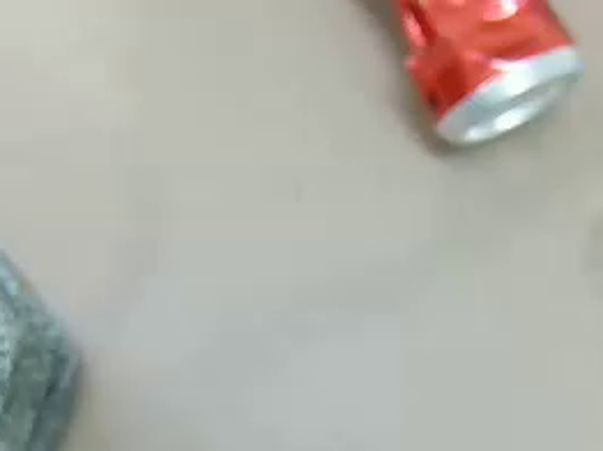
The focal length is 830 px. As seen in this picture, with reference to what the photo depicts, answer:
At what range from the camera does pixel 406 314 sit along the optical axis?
25.8 cm

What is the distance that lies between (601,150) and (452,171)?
0.187 feet

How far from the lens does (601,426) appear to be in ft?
0.83

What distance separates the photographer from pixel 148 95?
0.27m

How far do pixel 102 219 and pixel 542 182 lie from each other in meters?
0.14

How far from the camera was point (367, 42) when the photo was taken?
0.932 ft

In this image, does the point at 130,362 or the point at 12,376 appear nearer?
the point at 12,376

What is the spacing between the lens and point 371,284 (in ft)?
0.85

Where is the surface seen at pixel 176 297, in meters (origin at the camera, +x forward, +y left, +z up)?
(0.251, 0.038, -0.021)

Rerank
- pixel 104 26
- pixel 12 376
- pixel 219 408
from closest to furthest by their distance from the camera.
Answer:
pixel 12 376
pixel 219 408
pixel 104 26

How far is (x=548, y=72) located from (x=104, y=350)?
0.499ft

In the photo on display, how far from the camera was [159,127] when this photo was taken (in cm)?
26.7

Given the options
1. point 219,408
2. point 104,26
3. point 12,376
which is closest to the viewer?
point 12,376

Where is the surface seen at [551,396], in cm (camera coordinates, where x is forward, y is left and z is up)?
(25.5, -7.9, -5.3)

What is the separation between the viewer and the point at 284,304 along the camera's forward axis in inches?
10.01

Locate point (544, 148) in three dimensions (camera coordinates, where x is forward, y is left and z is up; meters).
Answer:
(0.280, -0.082, 0.028)

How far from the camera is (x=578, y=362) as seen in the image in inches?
10.22

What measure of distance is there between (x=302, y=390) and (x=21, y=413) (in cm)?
9.2

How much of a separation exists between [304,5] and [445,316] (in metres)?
0.12

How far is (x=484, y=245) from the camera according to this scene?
0.27 meters

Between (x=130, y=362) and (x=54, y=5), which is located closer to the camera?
(x=130, y=362)

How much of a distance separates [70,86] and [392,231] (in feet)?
0.38
